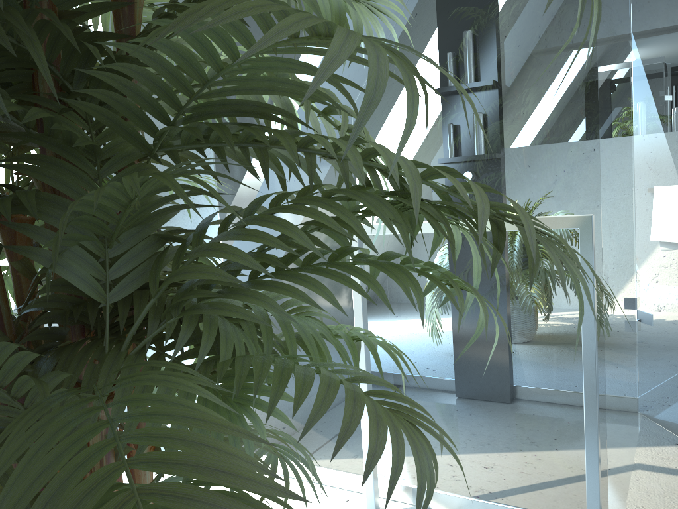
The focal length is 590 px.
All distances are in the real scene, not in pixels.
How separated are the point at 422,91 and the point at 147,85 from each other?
124 centimetres

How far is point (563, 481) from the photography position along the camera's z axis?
5.06 ft

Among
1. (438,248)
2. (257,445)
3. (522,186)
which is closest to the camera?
(257,445)

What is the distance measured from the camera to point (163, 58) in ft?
1.40

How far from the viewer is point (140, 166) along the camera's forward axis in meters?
0.56

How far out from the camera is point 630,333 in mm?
2340

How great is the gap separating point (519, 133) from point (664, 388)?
50.8 inches

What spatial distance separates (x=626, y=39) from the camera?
2228mm

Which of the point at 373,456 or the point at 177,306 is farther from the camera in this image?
the point at 177,306

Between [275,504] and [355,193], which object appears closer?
[355,193]

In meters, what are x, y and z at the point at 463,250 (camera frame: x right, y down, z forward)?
(0.34, -0.01, 1.61)

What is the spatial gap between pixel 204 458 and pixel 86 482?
0.19 feet

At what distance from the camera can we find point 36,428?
36cm

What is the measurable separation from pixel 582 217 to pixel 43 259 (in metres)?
1.16

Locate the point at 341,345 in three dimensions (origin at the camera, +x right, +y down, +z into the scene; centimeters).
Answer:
(0, 9, 60)

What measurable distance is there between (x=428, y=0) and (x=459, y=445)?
4.06 ft

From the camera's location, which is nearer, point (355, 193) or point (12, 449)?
point (12, 449)

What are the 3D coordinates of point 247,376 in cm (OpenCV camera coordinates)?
(-8, 11, 53)

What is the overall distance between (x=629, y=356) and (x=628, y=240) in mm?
466

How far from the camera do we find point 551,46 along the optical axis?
1433 mm

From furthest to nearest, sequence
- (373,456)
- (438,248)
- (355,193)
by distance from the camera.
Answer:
(438,248) → (355,193) → (373,456)

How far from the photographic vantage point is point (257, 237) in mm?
471

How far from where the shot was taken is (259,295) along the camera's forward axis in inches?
19.4
